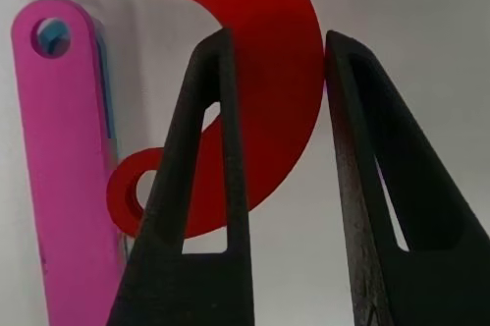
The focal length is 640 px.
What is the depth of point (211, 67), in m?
0.118
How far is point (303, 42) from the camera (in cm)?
13.3
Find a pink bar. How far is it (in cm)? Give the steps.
Pixel: (57, 80)
Edges: (35, 214), (105, 205)
Size in pixels = √((105 − 35)² + (214 − 205)²) = 71 px
Actual size ≈ 1.8 cm
Depth = focal length × actual size / size in pixels = 640 × 1.8 / 71 = 16.2 cm
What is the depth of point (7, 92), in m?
0.163
